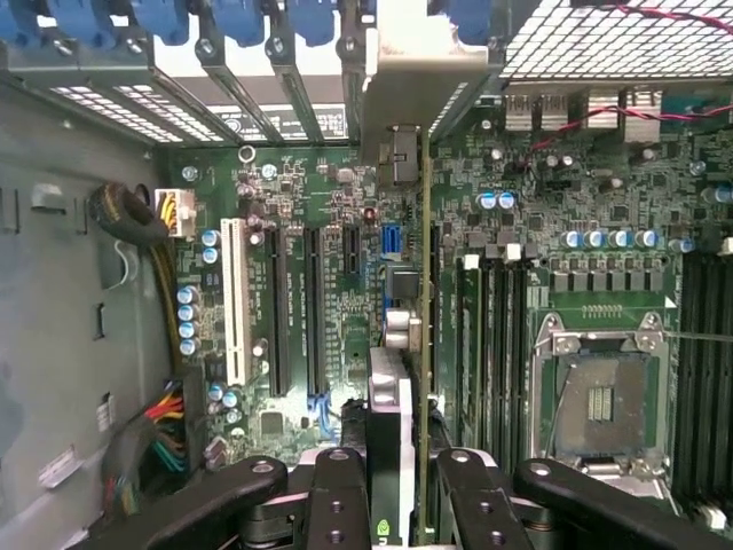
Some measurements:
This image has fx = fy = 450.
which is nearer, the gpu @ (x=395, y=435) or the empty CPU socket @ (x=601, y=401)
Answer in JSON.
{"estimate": "gpu"}
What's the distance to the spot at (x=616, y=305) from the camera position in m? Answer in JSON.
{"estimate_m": 0.245}
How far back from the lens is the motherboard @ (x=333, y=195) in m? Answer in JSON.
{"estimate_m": 0.239}
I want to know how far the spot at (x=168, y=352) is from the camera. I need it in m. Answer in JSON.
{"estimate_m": 0.244}
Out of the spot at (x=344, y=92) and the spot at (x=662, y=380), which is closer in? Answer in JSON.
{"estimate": "spot at (x=344, y=92)"}
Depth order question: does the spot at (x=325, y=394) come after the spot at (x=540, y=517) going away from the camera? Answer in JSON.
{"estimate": true}
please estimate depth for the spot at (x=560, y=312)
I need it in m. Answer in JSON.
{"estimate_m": 0.245}
